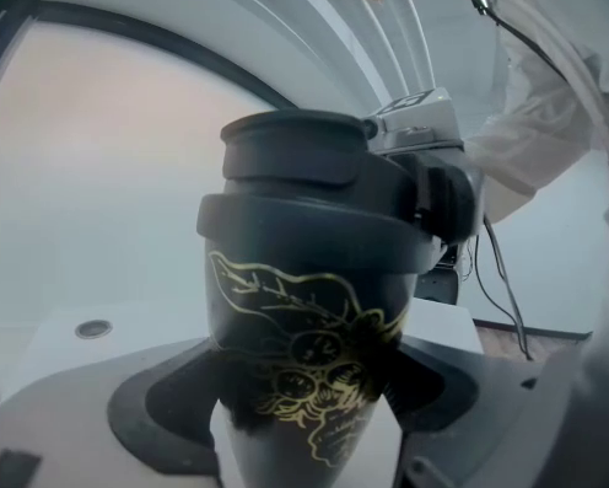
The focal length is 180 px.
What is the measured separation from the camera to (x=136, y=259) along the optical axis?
22.24 inches

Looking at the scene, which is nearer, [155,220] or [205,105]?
[155,220]

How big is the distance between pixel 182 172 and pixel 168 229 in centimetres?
24.9

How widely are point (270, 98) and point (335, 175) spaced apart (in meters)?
1.26

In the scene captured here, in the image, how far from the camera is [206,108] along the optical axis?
707 millimetres

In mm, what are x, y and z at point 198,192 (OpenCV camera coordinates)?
(-474, -233, 744)

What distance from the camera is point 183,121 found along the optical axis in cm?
63.9

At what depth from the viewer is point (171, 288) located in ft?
2.23

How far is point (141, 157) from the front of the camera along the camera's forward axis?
1.766ft

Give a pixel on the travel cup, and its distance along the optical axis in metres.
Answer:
(307, 348), 0.064 metres

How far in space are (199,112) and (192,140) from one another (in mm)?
153

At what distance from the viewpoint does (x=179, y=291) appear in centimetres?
71.0

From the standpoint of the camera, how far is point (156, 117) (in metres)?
0.55

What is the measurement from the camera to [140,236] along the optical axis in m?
0.57

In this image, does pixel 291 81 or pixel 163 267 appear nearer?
pixel 163 267

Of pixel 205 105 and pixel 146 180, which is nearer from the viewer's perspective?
pixel 146 180

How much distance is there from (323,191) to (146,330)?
0.37m

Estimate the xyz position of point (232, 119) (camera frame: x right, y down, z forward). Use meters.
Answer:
(-0.369, -0.648, 0.822)
